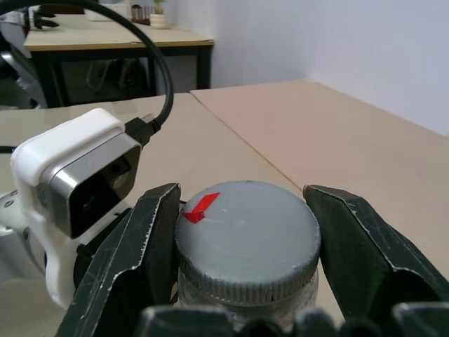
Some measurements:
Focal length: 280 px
open gripper how much for the grey lid? A rough figure will do. Tell me briefly. -> 0.04m or so.
